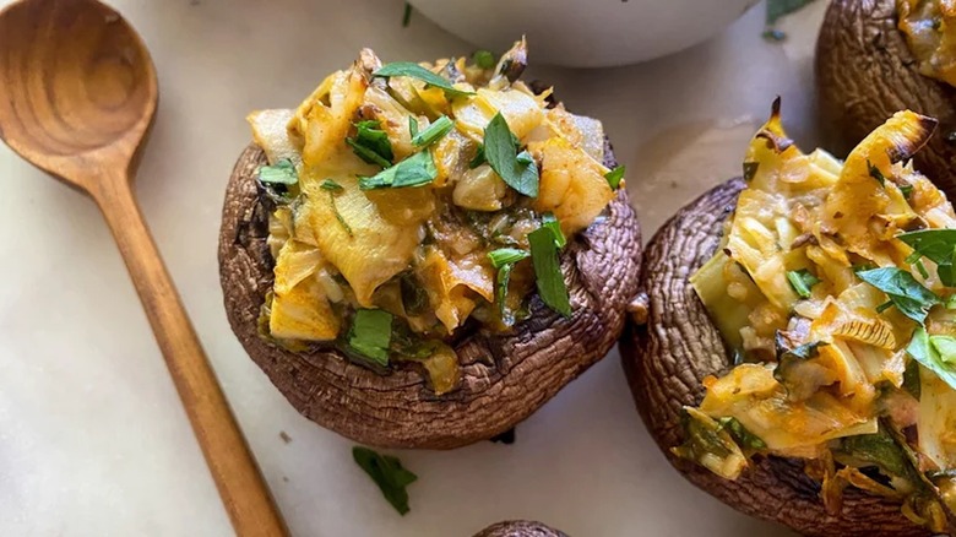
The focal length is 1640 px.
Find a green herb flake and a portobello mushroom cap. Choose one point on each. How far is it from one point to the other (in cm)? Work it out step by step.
Green herb flake: at (418, 75), depth ~ 30.4 cm
Portobello mushroom cap: at (481, 356), depth ~ 30.7 cm
Gap across the image ~ 5.3 cm
Depth gap = 30.7 - 30.4 = 0.3 cm
Straight-line distance = sqrt(gap across the image**2 + depth gap**2) = sqrt(5.3**2 + 0.3**2) = 5.3 cm
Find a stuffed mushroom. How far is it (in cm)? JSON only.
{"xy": [425, 250], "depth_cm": 29.7}
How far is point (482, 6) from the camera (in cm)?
33.9
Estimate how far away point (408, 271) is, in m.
0.298
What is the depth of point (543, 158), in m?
0.302
